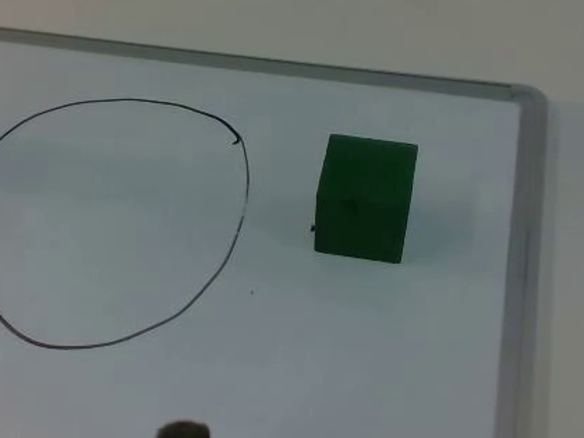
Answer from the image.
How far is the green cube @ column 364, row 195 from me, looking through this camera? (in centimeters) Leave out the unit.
44.4
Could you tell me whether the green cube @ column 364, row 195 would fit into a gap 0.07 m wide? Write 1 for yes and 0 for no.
1
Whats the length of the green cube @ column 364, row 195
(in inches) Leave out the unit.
2.6
